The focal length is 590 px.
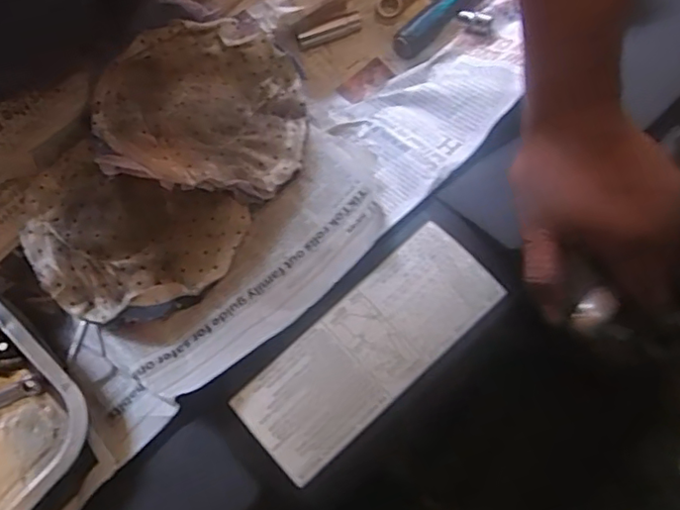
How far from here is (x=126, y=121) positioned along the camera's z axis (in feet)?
1.513

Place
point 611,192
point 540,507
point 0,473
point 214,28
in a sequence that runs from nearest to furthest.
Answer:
1. point 611,192
2. point 0,473
3. point 214,28
4. point 540,507

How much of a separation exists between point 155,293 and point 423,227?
0.217m

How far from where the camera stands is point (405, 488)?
1.875 feet

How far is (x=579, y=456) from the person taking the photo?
60.2 cm

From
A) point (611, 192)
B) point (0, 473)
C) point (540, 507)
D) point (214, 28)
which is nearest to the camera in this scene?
point (611, 192)

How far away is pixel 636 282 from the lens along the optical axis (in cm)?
39.0

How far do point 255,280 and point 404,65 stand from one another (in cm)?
25.5

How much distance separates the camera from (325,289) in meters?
0.460

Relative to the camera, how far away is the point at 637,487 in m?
0.566

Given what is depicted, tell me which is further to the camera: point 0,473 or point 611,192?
point 0,473

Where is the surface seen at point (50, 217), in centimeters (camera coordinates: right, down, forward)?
(-23.7, -3.1, 46.2)

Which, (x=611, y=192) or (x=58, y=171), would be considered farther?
(x=58, y=171)

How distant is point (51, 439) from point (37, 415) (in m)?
0.024

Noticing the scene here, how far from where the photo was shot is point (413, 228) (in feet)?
1.581

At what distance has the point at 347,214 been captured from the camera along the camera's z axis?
18.86 inches

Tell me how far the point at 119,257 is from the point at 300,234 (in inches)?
5.76

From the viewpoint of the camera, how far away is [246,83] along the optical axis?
0.500 metres

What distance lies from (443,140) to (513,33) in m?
0.127

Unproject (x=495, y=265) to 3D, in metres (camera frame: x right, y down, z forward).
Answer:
(0.116, 0.008, 0.463)

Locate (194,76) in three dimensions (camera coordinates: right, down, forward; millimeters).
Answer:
(-125, -152, 491)

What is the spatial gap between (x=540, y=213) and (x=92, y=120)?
35.7 cm

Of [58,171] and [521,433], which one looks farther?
[521,433]
